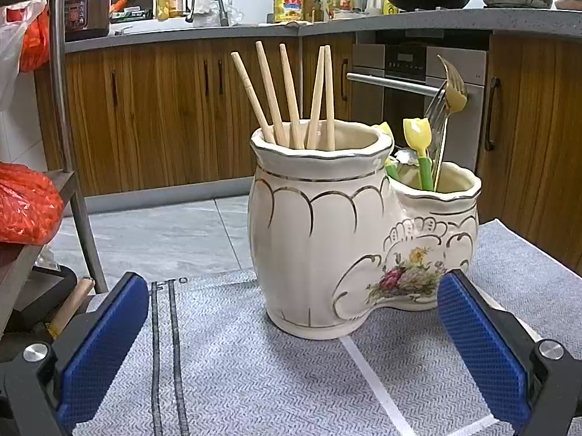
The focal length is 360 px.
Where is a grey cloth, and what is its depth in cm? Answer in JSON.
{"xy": [271, 408], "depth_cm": 17.4}
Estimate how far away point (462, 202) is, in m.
0.218
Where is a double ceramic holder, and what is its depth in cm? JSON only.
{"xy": [353, 238], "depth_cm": 19.2}
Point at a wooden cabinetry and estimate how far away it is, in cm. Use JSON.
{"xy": [153, 121], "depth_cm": 146.6}
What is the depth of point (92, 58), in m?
1.285
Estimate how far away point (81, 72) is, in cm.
128.6
